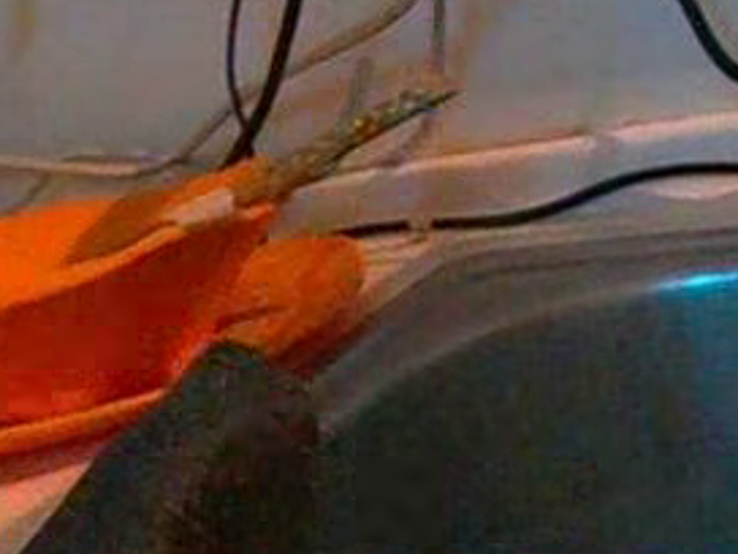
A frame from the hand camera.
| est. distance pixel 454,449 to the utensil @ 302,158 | 0.116 meters |
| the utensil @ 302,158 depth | 0.394 meters |
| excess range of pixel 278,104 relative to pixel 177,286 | 0.163 meters |
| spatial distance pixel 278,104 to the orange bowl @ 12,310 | 0.227 meters |
